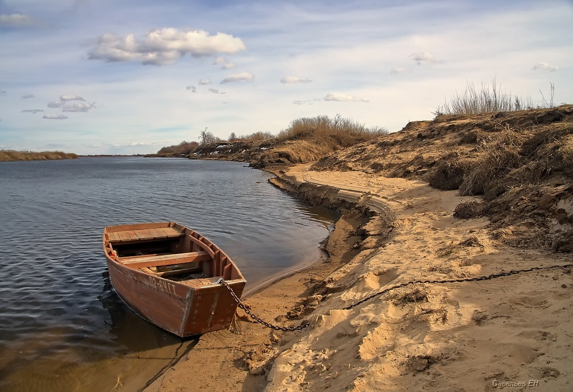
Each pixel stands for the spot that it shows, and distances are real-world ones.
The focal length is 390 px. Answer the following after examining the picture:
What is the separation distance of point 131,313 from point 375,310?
4.27 meters

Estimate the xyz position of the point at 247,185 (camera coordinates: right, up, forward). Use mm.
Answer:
(-2527, 693, 25391)

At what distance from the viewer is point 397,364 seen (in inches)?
128

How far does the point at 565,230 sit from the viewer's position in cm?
523

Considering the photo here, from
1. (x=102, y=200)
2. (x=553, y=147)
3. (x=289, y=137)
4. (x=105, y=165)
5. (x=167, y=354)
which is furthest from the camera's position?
(x=105, y=165)

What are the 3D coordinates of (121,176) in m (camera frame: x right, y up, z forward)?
(-15.98, 1.91, 37.56)

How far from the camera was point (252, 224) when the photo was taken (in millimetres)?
13461

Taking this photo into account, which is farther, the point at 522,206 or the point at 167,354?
the point at 522,206

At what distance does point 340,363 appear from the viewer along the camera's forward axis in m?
3.70

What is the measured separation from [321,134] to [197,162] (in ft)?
86.1

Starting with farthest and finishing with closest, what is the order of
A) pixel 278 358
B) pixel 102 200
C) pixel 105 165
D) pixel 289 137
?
pixel 105 165 → pixel 289 137 → pixel 102 200 → pixel 278 358

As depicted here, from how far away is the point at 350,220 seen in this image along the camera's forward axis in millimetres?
12297

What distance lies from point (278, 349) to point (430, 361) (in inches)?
84.5

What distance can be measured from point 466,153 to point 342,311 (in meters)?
9.96

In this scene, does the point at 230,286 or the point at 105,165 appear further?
the point at 105,165

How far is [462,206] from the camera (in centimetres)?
810

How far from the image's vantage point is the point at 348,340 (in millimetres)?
4102

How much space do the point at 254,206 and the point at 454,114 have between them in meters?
12.4

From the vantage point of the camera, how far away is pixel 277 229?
12641mm

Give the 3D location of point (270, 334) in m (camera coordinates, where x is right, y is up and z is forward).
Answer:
(-0.22, -1.92, 5.40)

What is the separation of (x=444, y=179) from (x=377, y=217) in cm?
247

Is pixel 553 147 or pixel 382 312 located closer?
pixel 382 312

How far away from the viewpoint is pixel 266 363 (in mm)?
4539
